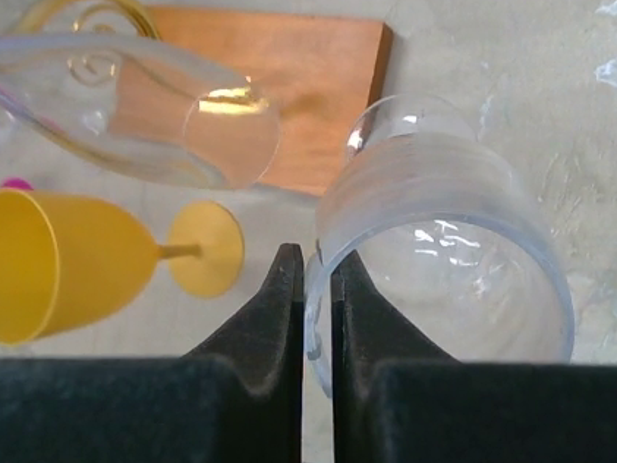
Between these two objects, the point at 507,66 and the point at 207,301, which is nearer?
the point at 507,66

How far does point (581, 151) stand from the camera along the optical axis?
1.073 feet

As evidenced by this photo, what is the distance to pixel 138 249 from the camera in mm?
349

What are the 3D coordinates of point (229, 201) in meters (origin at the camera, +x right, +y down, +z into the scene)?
(-0.060, -0.023, 0.441)

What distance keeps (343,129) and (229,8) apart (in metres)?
0.152

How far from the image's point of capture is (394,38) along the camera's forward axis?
37.8 cm

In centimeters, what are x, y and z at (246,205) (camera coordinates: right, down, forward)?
(-4.6, -1.9, 43.4)

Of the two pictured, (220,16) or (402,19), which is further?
(220,16)

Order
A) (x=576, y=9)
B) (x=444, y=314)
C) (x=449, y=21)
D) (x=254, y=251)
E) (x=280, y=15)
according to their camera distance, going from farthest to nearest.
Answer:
(x=254, y=251) → (x=280, y=15) → (x=449, y=21) → (x=576, y=9) → (x=444, y=314)

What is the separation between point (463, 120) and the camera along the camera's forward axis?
358mm

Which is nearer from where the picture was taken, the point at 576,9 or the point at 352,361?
the point at 352,361

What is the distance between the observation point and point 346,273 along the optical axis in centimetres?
12.2

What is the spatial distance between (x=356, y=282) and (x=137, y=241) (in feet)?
0.853

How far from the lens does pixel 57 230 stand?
0.955ft

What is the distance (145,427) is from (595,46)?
0.358 m

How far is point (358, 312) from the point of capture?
3.89 inches

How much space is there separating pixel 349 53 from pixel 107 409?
1.190 feet

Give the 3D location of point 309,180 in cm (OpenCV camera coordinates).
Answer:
(0.1, -3.4, 38.6)

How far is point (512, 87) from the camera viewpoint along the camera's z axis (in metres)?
0.344

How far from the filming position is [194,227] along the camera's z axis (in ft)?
1.489

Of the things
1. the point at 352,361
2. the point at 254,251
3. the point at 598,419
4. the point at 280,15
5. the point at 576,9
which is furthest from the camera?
the point at 254,251

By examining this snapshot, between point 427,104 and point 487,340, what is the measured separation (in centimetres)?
23.7

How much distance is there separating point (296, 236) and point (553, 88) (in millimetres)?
195
